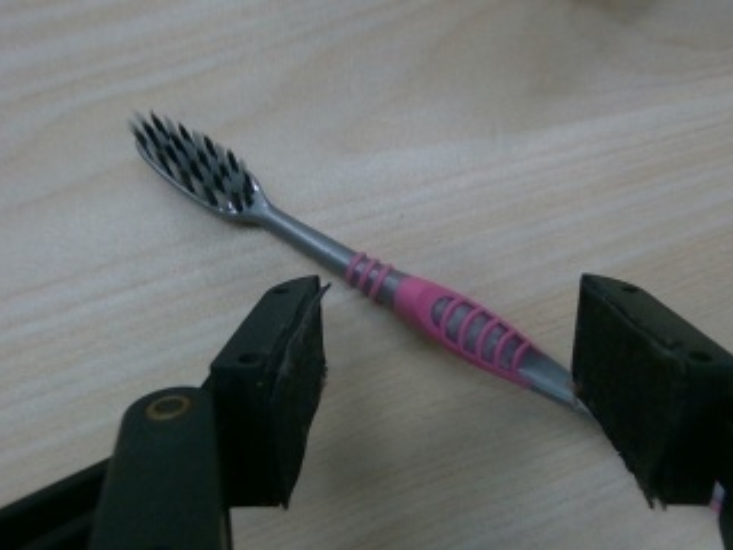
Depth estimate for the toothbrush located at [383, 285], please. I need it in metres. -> 0.115 m.
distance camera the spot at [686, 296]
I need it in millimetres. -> That's 125 mm.
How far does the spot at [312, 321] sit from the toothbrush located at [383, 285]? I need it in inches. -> ~1.2 in
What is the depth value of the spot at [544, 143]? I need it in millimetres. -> The camera is 128 mm from the spot at [544, 143].
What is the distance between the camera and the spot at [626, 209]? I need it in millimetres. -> The camera is 127 mm from the spot at [626, 209].
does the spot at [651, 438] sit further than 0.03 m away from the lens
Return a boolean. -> True
